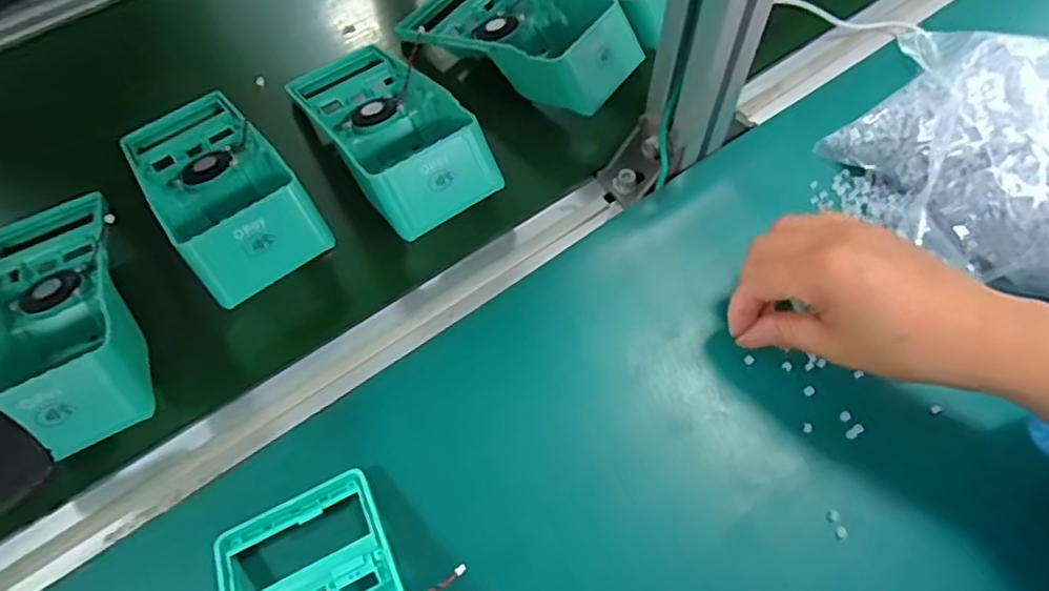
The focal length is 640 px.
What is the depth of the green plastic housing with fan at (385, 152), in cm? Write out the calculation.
Opposite edges: (345, 55), (463, 211)
Actual span ≈ 13.6 cm
Span in pixels = sqrt((463 - 345)^2 + (211 - 55)^2) = 196 px
Depth = focal length * actual span / span in pixels = 640 * 13.6 / 196 = 44.4 cm
